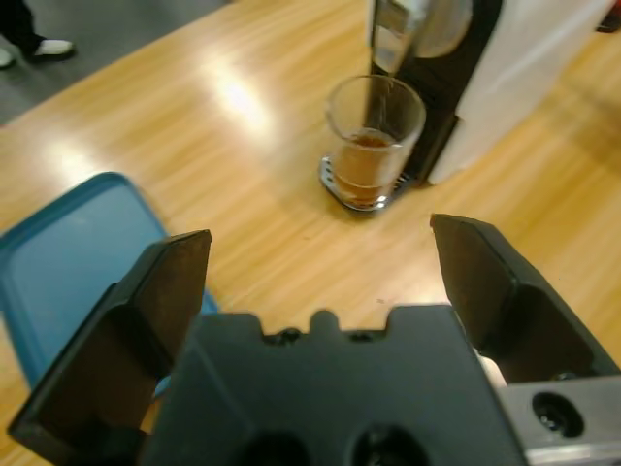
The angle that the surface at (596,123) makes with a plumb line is 90°.
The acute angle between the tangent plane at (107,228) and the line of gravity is 89°.
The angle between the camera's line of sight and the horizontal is 66°.
